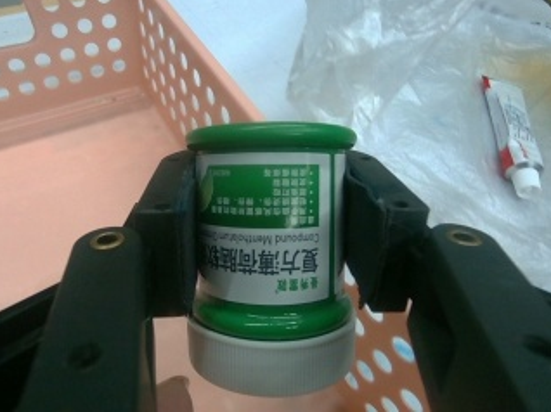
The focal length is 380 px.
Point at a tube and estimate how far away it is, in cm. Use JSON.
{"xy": [513, 139], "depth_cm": 26.7}
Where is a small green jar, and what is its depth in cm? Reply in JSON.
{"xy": [269, 142], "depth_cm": 8.5}
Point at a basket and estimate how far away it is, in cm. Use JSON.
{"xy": [9, 127], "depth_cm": 24.4}
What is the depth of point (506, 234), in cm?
23.7
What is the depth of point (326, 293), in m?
0.090
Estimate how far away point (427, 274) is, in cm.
7.3
